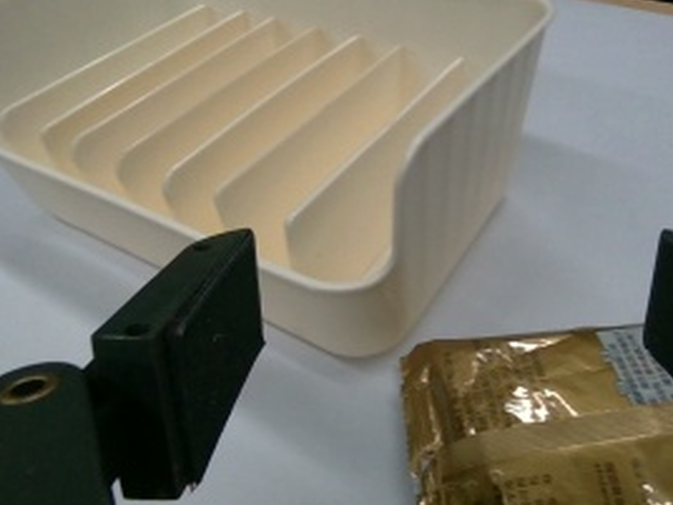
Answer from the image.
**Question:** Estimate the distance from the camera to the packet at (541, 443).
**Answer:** 14.9 centimeters.

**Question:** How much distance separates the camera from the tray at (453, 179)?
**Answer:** 17.4 centimeters.

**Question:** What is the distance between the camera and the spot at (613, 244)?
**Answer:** 22.6 centimeters.

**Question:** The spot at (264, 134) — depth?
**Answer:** 22.7 centimeters.

